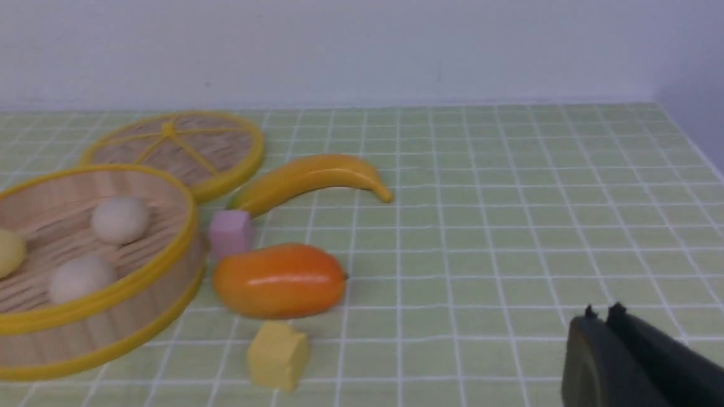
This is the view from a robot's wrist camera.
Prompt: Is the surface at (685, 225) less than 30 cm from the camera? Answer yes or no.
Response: no

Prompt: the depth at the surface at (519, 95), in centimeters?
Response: 82.1 cm

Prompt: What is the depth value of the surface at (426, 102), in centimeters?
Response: 83.6 cm

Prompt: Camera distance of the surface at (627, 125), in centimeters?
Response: 76.4 cm

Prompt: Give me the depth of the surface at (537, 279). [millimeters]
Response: 535 mm

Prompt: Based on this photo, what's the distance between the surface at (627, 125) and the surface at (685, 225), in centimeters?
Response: 21.7 cm

